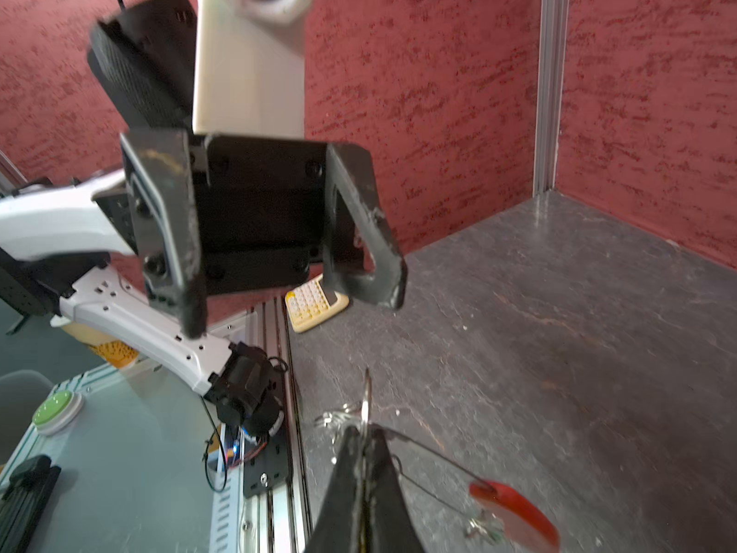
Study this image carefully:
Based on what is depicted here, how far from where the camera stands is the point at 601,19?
553mm

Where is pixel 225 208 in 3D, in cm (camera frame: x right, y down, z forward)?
(-6.6, -2.9, 14.1)

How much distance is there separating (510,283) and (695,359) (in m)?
0.254

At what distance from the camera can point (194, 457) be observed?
0.502 m

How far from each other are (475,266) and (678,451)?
0.381 m

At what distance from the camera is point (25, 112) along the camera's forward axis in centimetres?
46.2

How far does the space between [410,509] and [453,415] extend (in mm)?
124

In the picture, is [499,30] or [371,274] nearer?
[371,274]

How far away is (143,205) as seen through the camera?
0.369 feet

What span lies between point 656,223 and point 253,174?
0.766 metres

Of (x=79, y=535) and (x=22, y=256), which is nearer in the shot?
(x=22, y=256)

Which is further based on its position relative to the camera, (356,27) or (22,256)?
(356,27)

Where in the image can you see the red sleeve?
(513, 512)

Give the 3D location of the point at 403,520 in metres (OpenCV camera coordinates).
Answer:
(0.007, 0.045, 0.062)

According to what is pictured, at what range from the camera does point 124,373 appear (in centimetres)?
70.2

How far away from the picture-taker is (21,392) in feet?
2.601

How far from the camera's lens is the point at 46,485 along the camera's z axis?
1.694ft

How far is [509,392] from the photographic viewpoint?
1.484 feet

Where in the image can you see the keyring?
(434,457)
